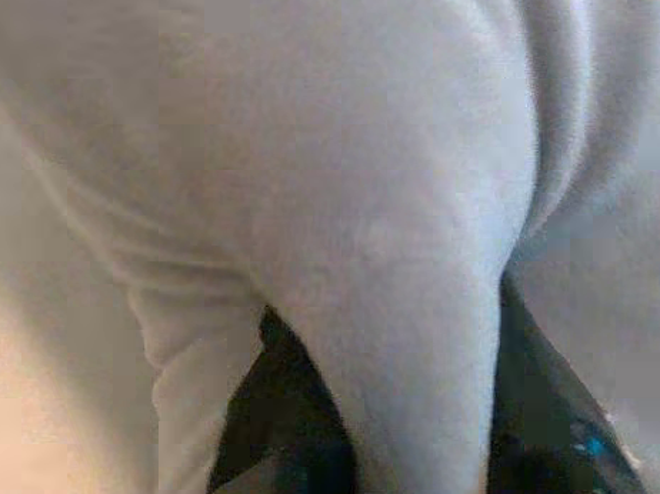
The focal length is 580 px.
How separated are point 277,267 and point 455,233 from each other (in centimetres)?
1.9

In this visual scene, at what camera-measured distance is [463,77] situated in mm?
64

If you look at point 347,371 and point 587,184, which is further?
point 587,184

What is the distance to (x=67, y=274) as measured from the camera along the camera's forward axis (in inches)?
8.90

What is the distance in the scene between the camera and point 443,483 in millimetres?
55

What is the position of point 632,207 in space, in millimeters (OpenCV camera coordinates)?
(49, -6, 92)

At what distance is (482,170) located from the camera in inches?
2.46

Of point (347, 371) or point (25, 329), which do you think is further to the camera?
point (25, 329)

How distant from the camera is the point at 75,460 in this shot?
0.632 feet

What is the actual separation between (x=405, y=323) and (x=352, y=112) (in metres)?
0.022

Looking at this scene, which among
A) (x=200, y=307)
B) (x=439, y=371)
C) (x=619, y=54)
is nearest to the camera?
(x=439, y=371)

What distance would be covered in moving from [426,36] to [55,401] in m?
0.189

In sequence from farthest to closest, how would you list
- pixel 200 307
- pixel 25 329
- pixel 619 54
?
pixel 25 329 → pixel 200 307 → pixel 619 54

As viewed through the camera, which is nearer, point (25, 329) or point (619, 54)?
point (619, 54)

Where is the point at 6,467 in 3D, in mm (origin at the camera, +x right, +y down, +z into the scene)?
(-102, 70, 185)

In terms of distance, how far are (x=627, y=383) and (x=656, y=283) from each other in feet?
0.056

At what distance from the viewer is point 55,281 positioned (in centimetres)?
22.3

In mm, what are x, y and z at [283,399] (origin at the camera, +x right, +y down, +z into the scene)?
(-5, 16, 60)

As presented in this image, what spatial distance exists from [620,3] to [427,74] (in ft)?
0.147

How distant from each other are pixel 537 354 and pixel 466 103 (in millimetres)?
28

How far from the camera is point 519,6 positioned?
7.4 centimetres

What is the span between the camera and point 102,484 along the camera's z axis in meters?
0.192

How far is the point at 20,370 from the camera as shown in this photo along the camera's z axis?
20.2 cm
